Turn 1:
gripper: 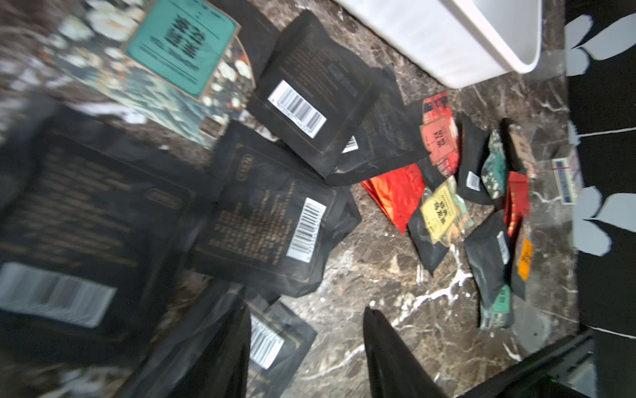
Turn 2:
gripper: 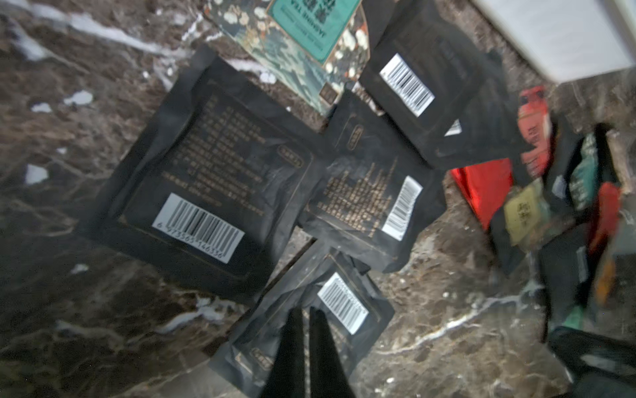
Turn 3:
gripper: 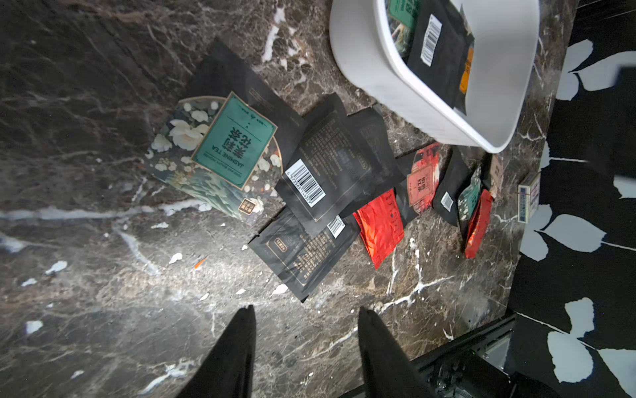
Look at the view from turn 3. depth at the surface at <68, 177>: 115 millimetres
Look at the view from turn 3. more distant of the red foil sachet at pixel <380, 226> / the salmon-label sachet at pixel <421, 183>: The salmon-label sachet
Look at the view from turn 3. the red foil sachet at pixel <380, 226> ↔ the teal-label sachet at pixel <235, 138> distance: 161 millimetres
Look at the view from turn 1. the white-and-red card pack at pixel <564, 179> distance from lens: 400 millimetres
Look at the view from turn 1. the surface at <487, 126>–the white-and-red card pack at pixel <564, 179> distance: 259 millimetres
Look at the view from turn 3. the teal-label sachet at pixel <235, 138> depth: 149 millimetres
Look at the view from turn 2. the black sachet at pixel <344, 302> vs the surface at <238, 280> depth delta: 27 millimetres
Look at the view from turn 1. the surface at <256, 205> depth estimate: 126 millimetres
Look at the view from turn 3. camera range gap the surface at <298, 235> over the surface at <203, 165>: 40 millimetres
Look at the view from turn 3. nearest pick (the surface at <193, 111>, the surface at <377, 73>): The surface at <193, 111>
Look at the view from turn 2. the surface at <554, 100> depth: 229 millimetres
